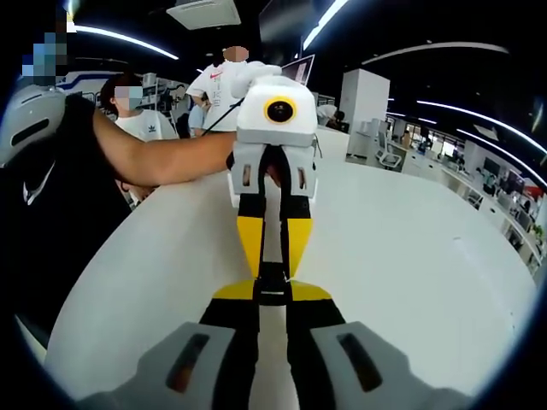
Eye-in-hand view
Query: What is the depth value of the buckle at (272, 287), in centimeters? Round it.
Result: 12 cm
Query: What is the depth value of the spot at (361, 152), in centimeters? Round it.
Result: 418 cm
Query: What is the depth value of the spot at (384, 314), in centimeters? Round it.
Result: 12 cm
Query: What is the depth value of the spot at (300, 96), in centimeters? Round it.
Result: 13 cm
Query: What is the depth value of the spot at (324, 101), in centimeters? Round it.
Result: 482 cm
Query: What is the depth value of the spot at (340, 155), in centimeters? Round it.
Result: 195 cm
